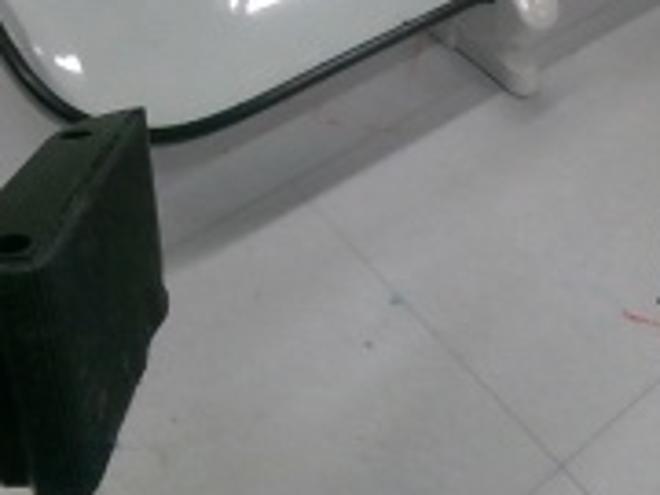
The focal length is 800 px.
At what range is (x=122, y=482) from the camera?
154mm

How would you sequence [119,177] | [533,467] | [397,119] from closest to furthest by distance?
[119,177]
[533,467]
[397,119]

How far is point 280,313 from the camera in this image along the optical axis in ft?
0.579

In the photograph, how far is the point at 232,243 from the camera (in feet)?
0.616

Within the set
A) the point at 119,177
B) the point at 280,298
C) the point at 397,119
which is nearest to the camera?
the point at 119,177

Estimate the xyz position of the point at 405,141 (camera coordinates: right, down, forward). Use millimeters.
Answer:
(20, -28, 208)

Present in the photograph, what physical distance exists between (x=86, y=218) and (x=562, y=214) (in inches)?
5.36

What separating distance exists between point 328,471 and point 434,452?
0.021m

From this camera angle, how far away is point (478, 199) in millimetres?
196

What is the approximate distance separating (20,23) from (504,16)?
11.4 centimetres

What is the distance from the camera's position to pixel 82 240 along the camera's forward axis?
0.277ft

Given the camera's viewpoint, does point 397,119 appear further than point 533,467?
Yes

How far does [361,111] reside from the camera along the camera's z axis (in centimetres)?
21.4

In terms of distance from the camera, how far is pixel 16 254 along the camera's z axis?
0.256 feet

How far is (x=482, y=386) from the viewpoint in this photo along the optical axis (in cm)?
16.6

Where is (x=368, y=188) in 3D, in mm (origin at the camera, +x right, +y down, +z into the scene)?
(10, -15, 198)

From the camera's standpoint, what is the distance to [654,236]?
0.623 ft

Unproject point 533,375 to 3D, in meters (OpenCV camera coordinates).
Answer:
(0.043, 0.027, 0.168)

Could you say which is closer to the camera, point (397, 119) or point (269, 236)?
point (269, 236)

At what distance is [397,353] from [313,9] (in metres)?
0.079

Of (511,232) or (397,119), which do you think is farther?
(397,119)

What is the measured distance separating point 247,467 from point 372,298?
0.152ft

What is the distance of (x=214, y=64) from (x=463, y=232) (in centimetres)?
7.0
